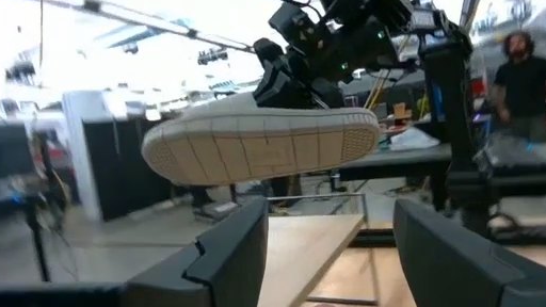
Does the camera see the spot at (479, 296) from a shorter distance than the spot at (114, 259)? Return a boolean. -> True
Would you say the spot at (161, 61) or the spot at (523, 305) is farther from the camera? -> spot at (161, 61)
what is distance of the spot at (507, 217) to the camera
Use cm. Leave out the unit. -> 57.6
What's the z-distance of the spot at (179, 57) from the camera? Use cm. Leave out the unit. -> 474.6
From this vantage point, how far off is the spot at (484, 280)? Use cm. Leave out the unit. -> 5.9
